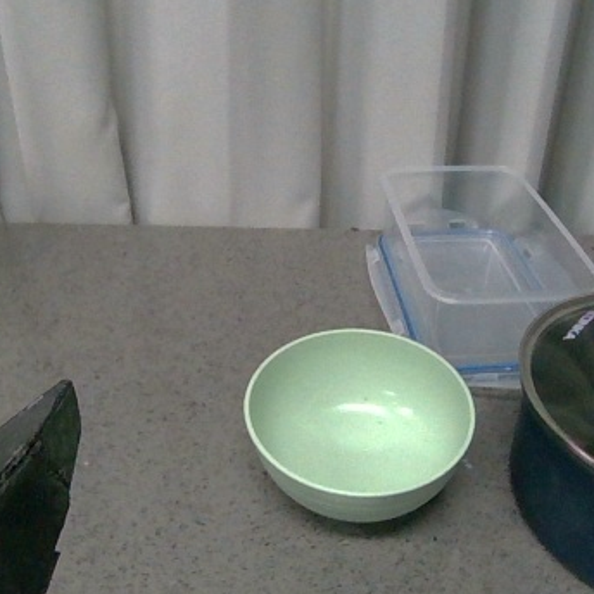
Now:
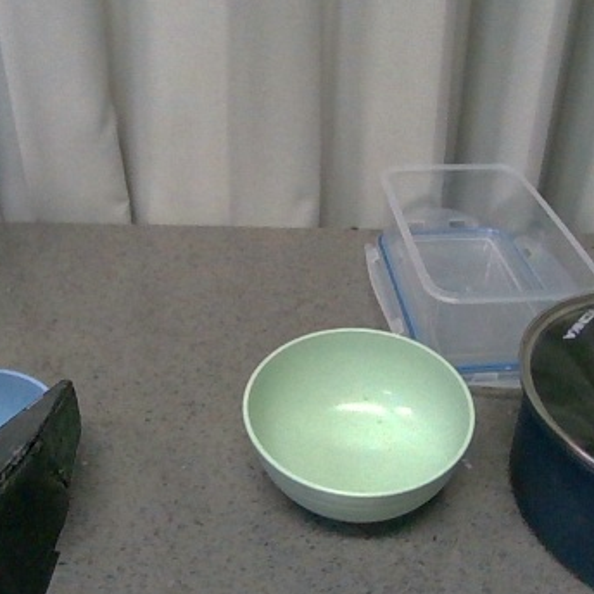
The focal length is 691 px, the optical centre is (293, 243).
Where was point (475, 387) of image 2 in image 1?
[476, 388]
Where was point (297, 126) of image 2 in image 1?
[298, 128]
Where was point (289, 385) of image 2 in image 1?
[290, 386]
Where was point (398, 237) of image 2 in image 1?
[398, 238]
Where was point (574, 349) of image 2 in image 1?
[574, 350]
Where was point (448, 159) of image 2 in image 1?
[448, 161]
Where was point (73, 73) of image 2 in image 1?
[74, 74]
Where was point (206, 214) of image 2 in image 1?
[207, 215]
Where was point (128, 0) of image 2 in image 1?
[129, 2]
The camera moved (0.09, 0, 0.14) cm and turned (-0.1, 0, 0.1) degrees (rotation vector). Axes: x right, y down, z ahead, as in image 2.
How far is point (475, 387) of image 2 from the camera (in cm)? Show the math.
In image 1: (476, 388)
Lens distortion: small
Corrected for the turn = (476, 388) rotated by (0.1, 0, -0.1) degrees = (476, 386)
Parallax in x = 476 - 475 = 1 px, too small to triangulate
Depth by eye ≈ 49.5 cm
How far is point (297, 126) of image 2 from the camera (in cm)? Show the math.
In image 1: (298, 128)
Lens distortion: small
Corrected for the turn = (298, 128) rotated by (0.1, 0, -0.1) degrees = (298, 127)
Parallax in x = 298 - 297 = 1 px, too small to triangulate
Depth by eye ≈ 65.1 cm
